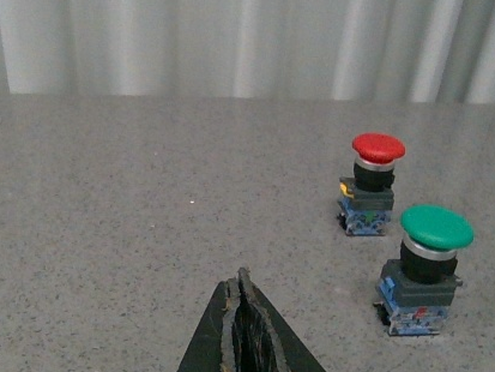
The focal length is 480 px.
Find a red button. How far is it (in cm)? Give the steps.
Pixel: (378, 147)
Edges: (355, 148), (404, 148)
Apparent size = 404 - 355 = 49 px
Real size ≈ 3.5 cm
Depth = focal length * real size / apparent size = 480 * 3.5 / 49 = 34.3 cm
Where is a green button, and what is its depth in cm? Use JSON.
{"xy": [436, 227], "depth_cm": 26.0}
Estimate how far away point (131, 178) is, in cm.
46.5
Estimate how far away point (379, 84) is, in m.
0.690
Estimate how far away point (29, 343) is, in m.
0.283
